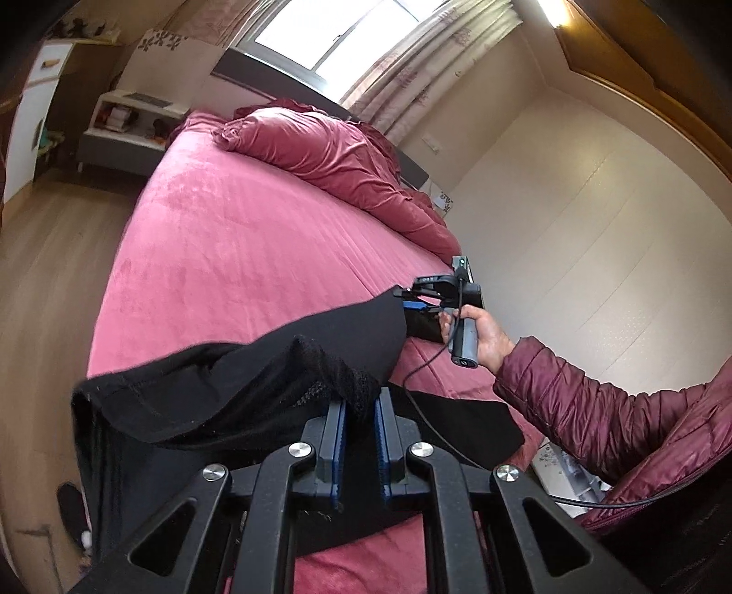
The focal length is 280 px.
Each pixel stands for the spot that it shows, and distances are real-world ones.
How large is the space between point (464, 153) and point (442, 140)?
0.336 m

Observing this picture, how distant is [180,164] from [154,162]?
0.735 m

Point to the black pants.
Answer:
(256, 379)

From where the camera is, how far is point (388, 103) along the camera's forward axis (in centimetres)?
158.6

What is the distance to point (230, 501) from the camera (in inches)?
2.23

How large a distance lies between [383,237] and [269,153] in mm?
570

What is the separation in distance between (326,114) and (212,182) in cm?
115.1

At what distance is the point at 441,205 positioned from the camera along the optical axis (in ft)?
7.686

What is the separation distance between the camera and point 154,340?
0.804ft

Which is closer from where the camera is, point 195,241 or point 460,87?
point 195,241

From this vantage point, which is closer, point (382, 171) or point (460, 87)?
point (382, 171)

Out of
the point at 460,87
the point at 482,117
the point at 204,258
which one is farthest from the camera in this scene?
the point at 482,117

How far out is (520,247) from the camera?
202.7cm

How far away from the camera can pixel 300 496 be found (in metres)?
0.062

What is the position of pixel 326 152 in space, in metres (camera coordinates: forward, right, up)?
(0.988, -0.134, 0.663)

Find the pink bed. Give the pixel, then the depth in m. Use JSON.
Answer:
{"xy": [238, 256], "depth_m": 0.437}

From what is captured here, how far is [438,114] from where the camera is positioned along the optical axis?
1824 millimetres

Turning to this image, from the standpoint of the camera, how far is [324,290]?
53.1 centimetres

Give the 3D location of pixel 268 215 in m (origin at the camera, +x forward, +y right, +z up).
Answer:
(0.611, -0.218, 0.241)
